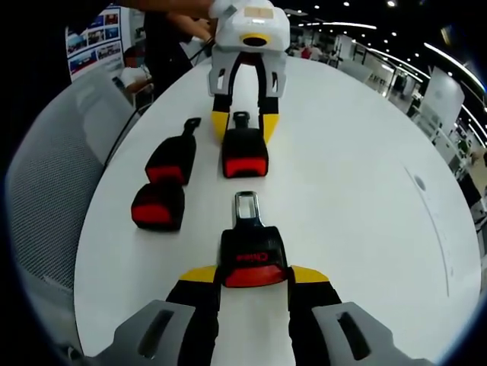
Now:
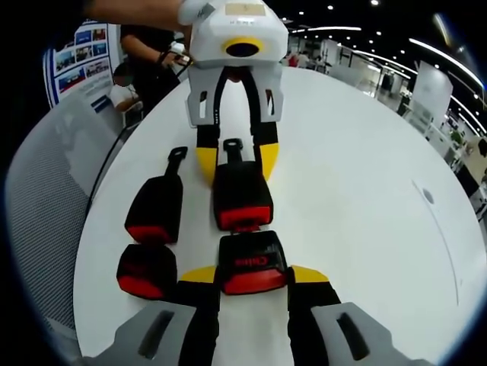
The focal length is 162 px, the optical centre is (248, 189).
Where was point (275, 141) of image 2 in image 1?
[276, 112]
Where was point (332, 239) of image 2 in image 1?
[321, 195]
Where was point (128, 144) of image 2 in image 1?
[146, 116]
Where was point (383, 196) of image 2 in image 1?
[373, 171]
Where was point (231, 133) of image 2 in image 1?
[241, 107]
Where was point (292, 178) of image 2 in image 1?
[290, 145]
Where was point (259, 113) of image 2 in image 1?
[265, 89]
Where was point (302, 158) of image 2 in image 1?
[301, 132]
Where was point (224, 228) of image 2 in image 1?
[229, 176]
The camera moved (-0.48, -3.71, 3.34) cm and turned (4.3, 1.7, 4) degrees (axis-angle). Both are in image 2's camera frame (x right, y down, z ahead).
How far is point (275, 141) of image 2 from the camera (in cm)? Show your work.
Match in image 1: (276, 112)
Lens distortion: too large to triangulate
Estimated depth ≈ 16.5 cm
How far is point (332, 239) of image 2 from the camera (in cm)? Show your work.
Match in image 1: (321, 195)
Lens distortion: too large to triangulate
Estimated depth ≈ 14.3 cm
